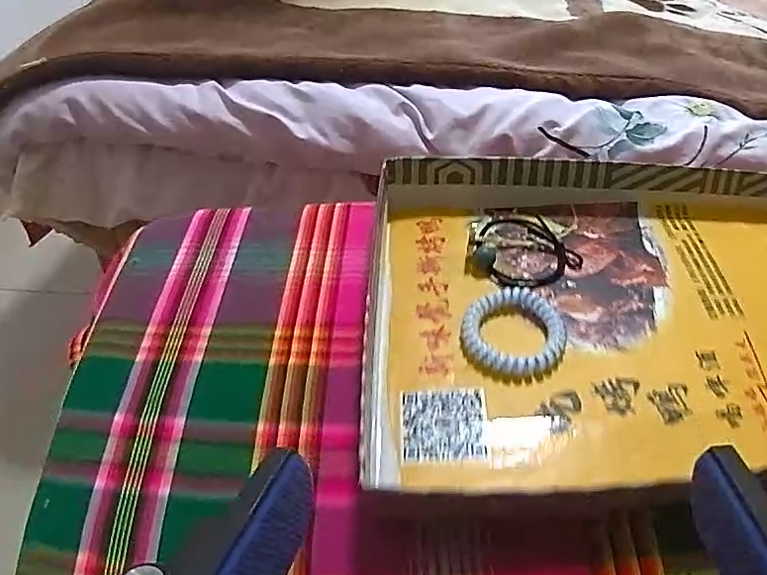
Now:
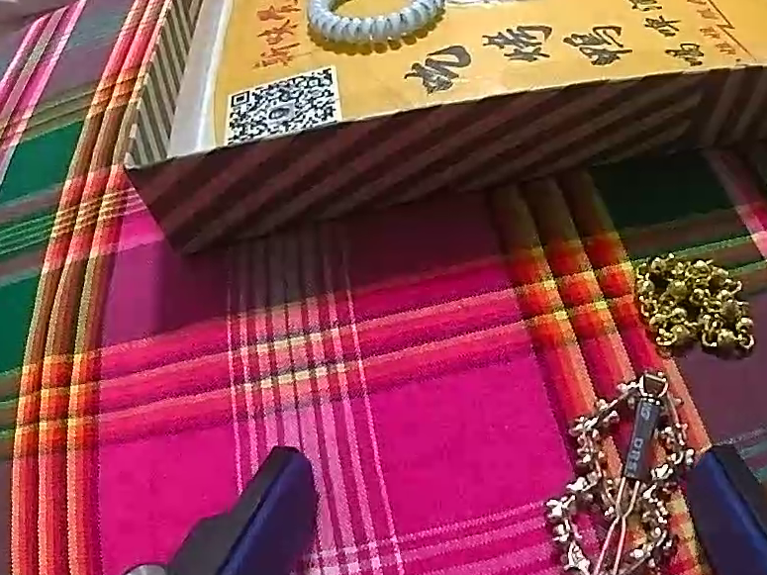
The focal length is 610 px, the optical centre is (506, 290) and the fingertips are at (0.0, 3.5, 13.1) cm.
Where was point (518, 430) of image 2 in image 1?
out of view
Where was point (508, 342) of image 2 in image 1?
out of view
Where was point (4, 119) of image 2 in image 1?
[181, 323]
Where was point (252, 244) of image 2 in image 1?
[426, 525]
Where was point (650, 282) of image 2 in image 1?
out of view
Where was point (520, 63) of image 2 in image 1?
[615, 417]
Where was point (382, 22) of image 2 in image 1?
[522, 361]
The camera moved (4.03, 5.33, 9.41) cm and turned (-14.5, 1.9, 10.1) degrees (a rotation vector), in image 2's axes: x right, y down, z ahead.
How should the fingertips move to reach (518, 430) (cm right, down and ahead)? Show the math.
In image 1: out of view, so can't triangulate
Depth ≈ 12.8 cm
Right of the camera = (x - centre x) * depth / focal length = (518 - 506) * 12.8 / 610 = 0.3 cm
Down from the camera = (y - centre y) * depth / focal length = (430 - 290) * 12.8 / 610 = 2.9 cm
Offset = (right, down, depth) - fingertips = (0.3, 2.9, 12.8) - (0.0, 3.5, 13.1) = (0.3, -0.6, -0.3) cm
Between the fingers? yes
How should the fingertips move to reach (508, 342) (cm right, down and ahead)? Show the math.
In image 1: out of view, so can't triangulate
Depth ≈ 14.0 cm
Right of the camera = (x - centre x) * depth / focal length = (508 - 506) * 14.0 / 610 = 0.0 cm
Down from the camera = (y - centre y) * depth / focal length = (342 - 290) * 14.0 / 610 = 1.2 cm
Offset = (right, down, depth) - fingertips = (0.0, 1.2, 14.0) - (0.0, 3.5, 13.1) = (0.0, -2.3, 0.9) cm
Between the fingers? no
